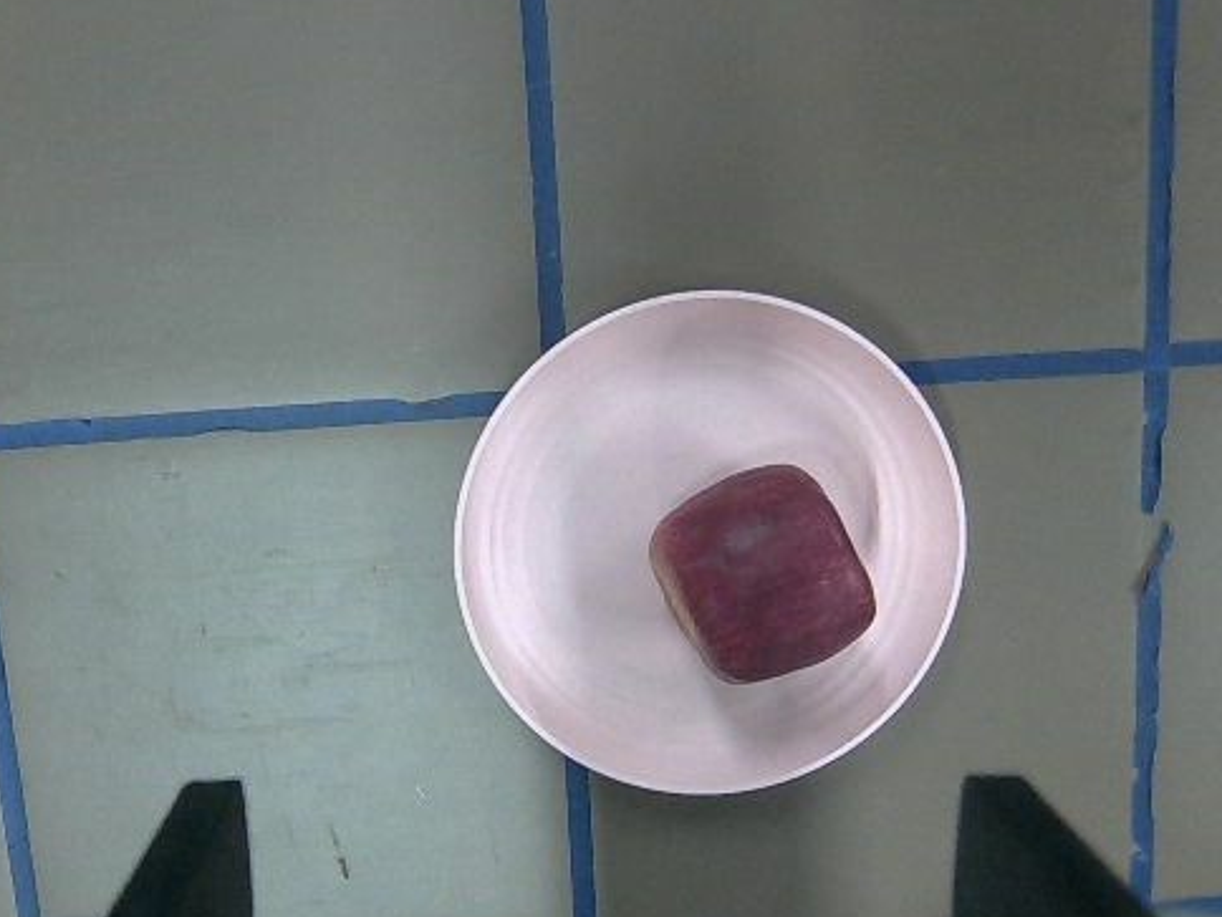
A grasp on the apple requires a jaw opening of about 66 millimeters.
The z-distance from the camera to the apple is 401 millimeters.
